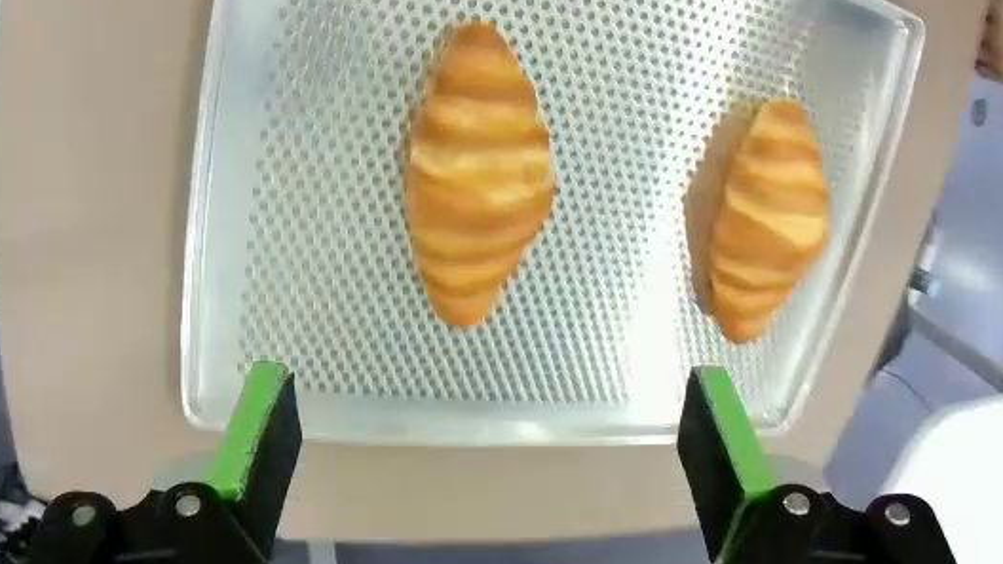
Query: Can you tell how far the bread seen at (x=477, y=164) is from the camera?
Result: 295 millimetres
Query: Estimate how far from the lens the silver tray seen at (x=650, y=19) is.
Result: 341 millimetres
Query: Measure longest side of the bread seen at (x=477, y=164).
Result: 143 millimetres
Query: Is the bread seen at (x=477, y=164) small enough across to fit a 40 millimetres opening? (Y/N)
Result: N
